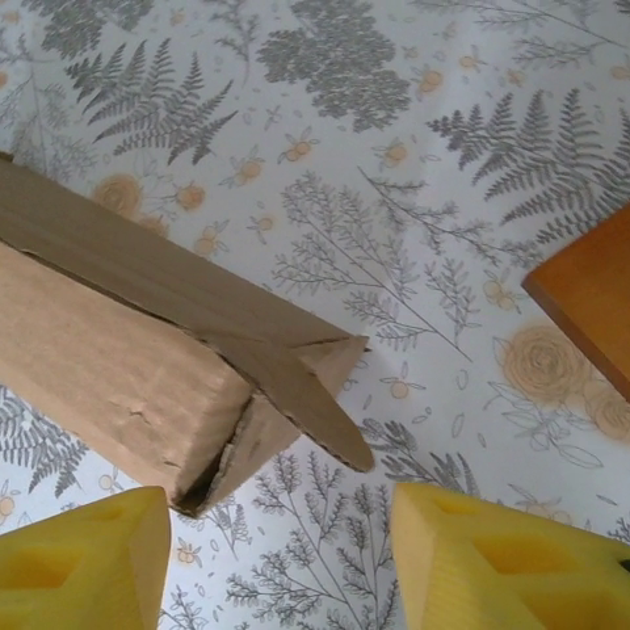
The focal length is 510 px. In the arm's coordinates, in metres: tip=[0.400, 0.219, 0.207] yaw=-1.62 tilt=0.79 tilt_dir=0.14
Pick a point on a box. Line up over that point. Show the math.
Box: pixel (187, 373)
Going straight down, the gripper lands at: (346, 496)
Gap right in the image ≈ -0.028 m
Gap up in the image ≈ 0.033 m
Image right, in the arm's axes = (cos(yaw), sin(yaw)) = (cos(-1.62), sin(-1.62)) = (-0.049, -0.999)
Image up, in the arm's axes = (-sin(yaw), cos(yaw)) = (0.999, -0.049)
Move = gap right * image right + gap up * image up = -0.028 * (-0.049, -0.999) + 0.033 * (0.999, -0.049) = (0.034, 0.026) m
New position = tip + move = (0.400, 0.219) + (0.034, 0.026) = (0.434, 0.245) m
Distance to move = sqrt(0.034^2 + 0.026^2) = 0.043 m
Lined up to begin with (within 0.02 m)? 0.043 >= 0.02, so no
